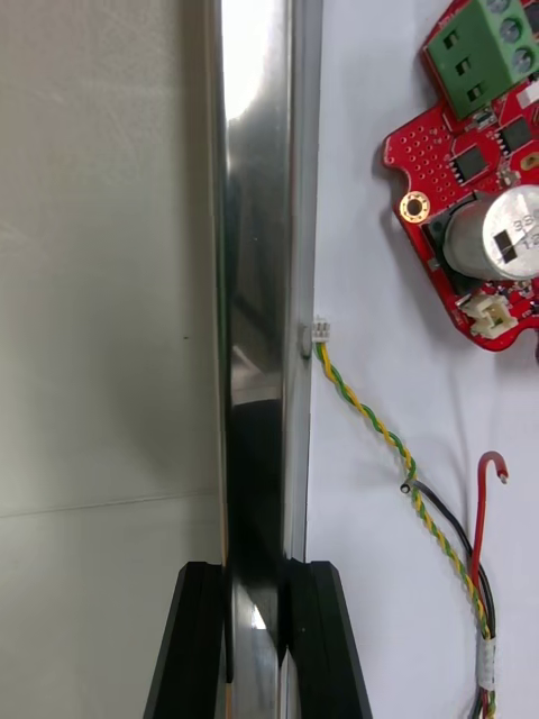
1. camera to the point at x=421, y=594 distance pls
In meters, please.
0.146 meters
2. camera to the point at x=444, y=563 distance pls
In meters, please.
0.143 meters
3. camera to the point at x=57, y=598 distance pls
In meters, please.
0.127 meters
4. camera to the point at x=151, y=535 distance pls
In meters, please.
0.124 meters
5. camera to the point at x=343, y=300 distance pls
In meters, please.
0.110 meters
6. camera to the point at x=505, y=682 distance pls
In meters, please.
0.166 meters
